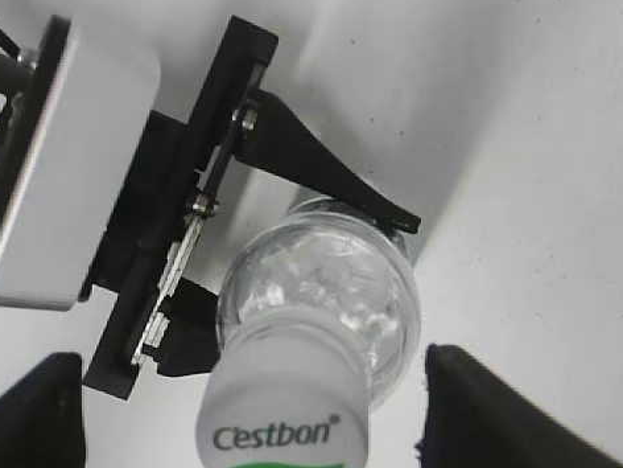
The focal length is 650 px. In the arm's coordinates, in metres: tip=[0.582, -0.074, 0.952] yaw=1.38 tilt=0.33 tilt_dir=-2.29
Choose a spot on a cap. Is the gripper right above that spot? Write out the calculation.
Cap: pixel (285, 430)
Where the gripper would land: (254, 401)
Gap right in the image ~ 0.008 m
Gap up in the image ~ -0.001 m
Image right, in the arm's axes = (cos(yaw), sin(yaw)) = (cos(1.38), sin(1.38)) = (0.190, 0.982)
Image up, in the arm's axes = (-sin(yaw), cos(yaw)) = (-0.982, 0.190)
Move = gap right * image right + gap up * image up = 0.008 * (0.190, 0.982) + (-0.001) * (-0.982, 0.190) = (0.003, 0.008) m
New position = tip + move = (0.582, -0.074) + (0.003, 0.008) = (0.585, -0.066) m
Length of the move = sqrt(0.003**2 + 0.008**2) = 0.009 m
Lined up (within 0.02 m)? 0.009 < 0.02, so yes
